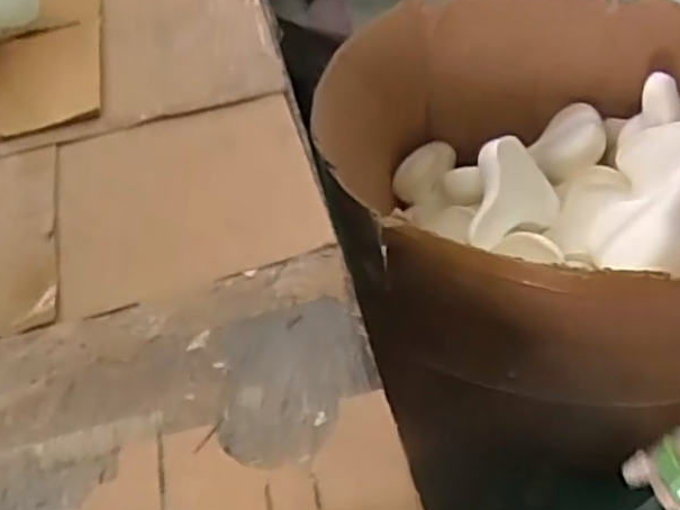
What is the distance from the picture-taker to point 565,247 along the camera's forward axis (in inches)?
52.02

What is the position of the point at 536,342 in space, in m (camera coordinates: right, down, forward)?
(0.301, 0.133, 1.107)

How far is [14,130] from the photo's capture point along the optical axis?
127.3 centimetres

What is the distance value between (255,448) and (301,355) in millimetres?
132

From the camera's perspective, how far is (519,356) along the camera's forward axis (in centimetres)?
114.1

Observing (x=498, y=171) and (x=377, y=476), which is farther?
(x=498, y=171)

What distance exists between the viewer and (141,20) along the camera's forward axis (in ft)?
4.774

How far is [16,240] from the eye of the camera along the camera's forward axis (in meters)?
1.045

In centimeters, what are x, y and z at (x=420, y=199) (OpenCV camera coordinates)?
(20.3, -13.8, 183.2)

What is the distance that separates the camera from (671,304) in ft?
3.239

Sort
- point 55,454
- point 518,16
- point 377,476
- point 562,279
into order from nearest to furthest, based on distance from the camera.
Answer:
point 377,476, point 55,454, point 562,279, point 518,16

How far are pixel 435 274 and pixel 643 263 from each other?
378 millimetres

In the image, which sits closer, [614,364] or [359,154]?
[614,364]

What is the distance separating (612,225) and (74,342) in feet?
2.890

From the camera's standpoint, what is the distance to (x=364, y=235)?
1246mm

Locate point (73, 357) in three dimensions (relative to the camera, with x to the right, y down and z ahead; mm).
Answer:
(-319, 124, 905)

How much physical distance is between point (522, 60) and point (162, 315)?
3.225ft

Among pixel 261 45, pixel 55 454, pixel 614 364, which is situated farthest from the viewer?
pixel 261 45

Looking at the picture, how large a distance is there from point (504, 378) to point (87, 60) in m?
0.925

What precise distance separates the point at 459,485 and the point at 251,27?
98.1 cm

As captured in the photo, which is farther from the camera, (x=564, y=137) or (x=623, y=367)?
(x=564, y=137)

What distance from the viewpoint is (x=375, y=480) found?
0.692 m

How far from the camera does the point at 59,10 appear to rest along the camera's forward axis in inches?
58.22
